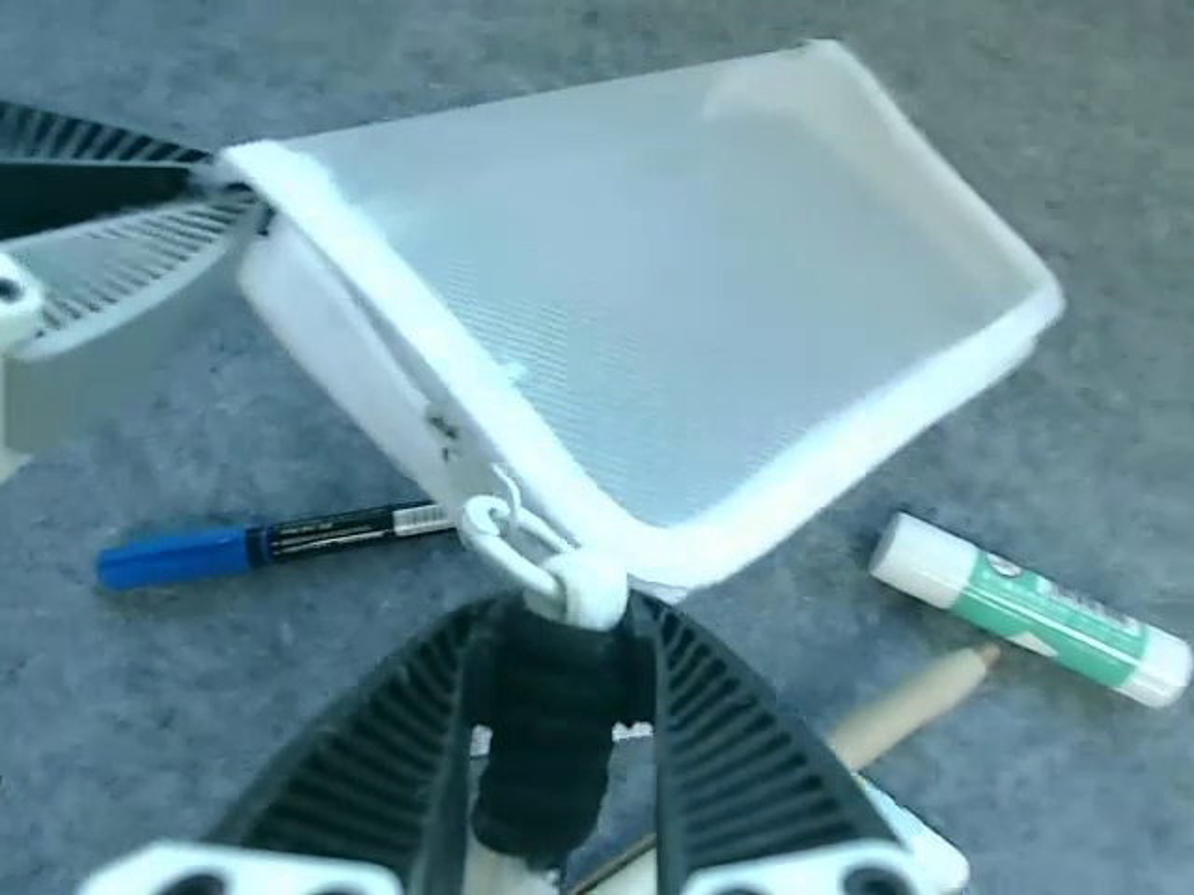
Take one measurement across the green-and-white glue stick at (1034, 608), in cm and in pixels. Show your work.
True size ≈ 1.9 cm
Edge pixels: (1018, 644), (1048, 580)
Apparent size = √((1048 − 1018)² + (644 − 580)²) = 71 px
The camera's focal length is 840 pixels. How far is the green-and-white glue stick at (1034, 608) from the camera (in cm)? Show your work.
Depth = focal length × true size / apparent size = 840 × 1.9 / 71 = 22.5 cm
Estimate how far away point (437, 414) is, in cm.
14.6
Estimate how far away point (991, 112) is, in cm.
30.1
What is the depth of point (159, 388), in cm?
25.0
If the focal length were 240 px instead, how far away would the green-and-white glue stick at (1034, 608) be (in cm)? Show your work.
Depth = focal length × true size / apparent size = 240 × 1.9 / 71 = 6.4 cm
